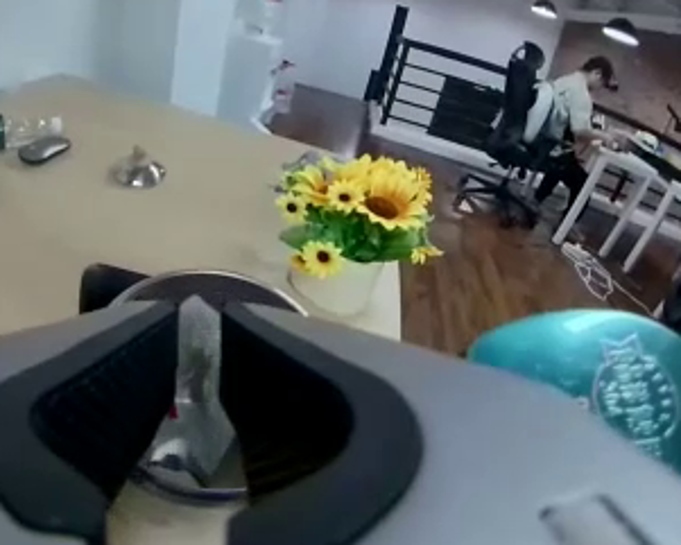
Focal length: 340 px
| the point at <263, 236> depth (centimetres) | 50 |
| depth offset the point at <514, 245> relative to the point at <265, 184> (centimetres) | 190 |
| straight-line distance the point at <412, 288> to the point at <514, 245> (centimetres) | 112 |
| camera range to the point at <297, 118> (centimetres) | 318 |
| which farther the point at <430, 322> vs the point at <505, 55> | point at <505, 55> |
| the point at <412, 288> depth estimate (centimetres) | 180 |
| the point at <505, 55> distance from the point at <430, 322> (centimetres) | 519 |
